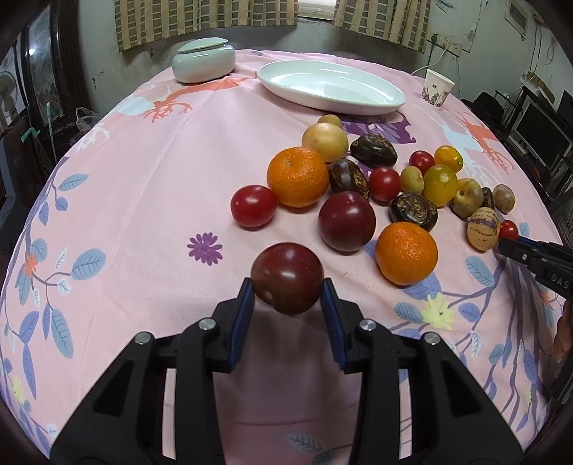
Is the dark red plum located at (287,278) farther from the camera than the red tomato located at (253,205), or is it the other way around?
the red tomato
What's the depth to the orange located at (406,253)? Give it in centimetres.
around 12.0 cm
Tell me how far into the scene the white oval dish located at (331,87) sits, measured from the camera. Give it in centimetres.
around 33.3 cm
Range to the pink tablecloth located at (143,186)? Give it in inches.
around 6.9 in
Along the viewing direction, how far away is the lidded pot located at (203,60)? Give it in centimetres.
around 31.0 cm
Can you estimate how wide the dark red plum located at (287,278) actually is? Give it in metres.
around 0.038 m
